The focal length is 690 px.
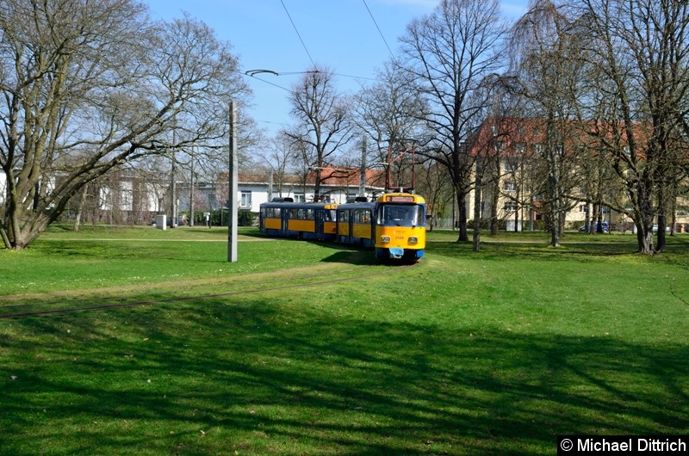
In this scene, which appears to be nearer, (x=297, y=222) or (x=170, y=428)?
(x=170, y=428)

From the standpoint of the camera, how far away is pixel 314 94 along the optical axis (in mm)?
66250

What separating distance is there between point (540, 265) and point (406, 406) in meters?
26.9

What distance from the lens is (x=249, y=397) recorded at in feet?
28.3

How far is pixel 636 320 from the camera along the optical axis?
17.2 m

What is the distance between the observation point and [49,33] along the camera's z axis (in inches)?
1229

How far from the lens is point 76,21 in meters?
31.6

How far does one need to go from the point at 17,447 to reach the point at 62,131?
3562cm

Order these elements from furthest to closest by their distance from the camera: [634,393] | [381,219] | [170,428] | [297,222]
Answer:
[297,222] → [381,219] → [634,393] → [170,428]

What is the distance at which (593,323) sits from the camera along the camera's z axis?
16.6 metres

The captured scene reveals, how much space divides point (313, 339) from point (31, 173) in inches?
1133

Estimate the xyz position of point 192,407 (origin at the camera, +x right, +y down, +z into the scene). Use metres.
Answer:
(-1.77, 2.09, 8.08)

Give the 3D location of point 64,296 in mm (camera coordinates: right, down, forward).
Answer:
(-6700, 1636, 16578)

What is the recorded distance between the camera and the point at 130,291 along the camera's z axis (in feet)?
58.7

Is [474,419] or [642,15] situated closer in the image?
[474,419]

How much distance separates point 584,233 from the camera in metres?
73.8

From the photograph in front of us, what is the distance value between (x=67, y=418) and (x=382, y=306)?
10836mm

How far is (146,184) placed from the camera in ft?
209

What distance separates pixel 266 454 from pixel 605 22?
33.2 metres

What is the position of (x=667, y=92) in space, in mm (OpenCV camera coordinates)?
(14015, -5894, 30141)

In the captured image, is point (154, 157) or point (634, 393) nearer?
point (634, 393)

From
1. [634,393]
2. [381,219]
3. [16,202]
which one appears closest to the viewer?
[634,393]

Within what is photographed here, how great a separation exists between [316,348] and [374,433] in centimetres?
485
